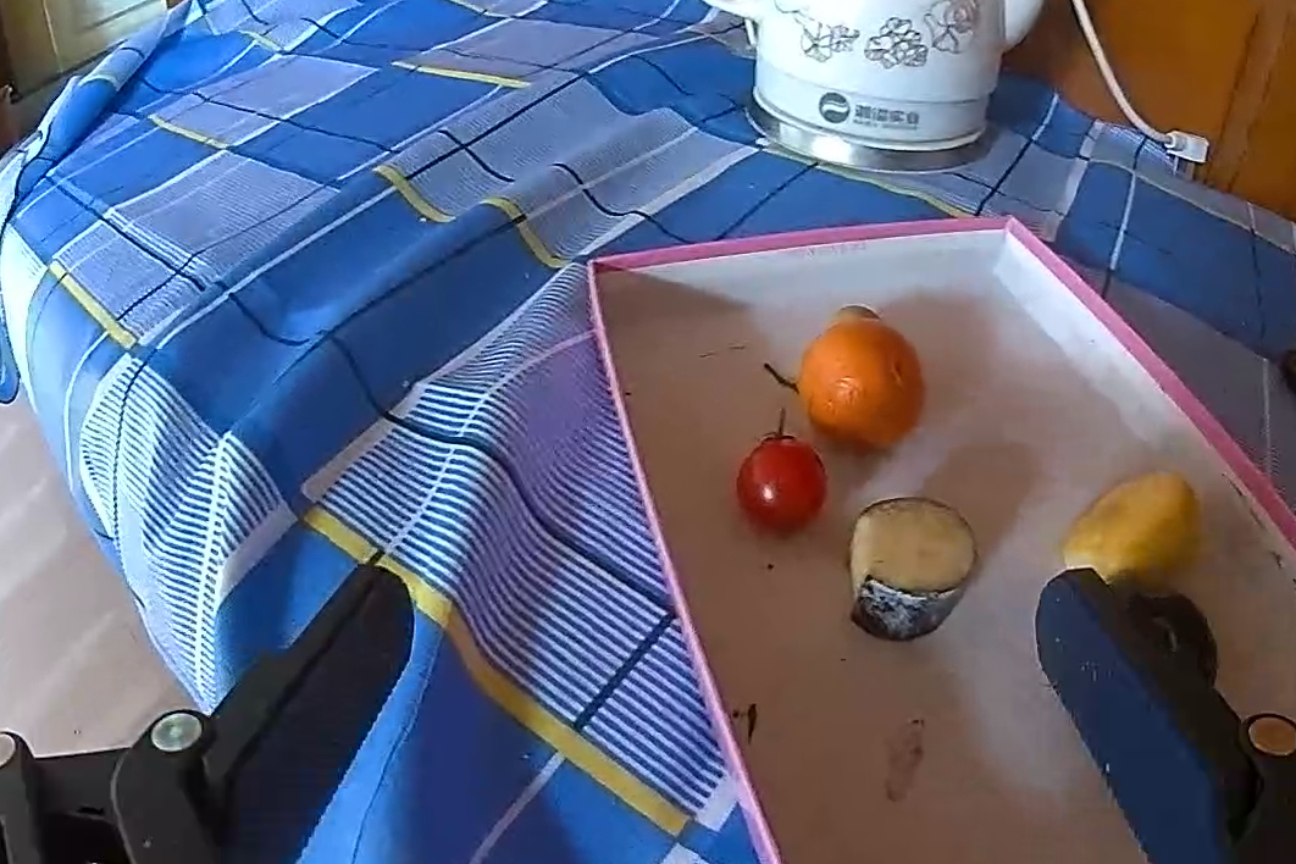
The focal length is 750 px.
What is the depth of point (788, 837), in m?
0.14
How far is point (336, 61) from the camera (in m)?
0.55
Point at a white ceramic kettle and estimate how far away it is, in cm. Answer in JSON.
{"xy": [887, 9], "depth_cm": 35.5}
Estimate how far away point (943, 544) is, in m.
0.18
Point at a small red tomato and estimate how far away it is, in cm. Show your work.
Pixel: (779, 482)
Endpoints: (749, 517), (815, 450)
Size in the image = √((815 − 749)² + (517 − 450)²) = 94 px
Physical size ≈ 2.6 cm
Depth = focal length × physical size / size in the image = 750 × 2.6 / 94 = 20.7 cm
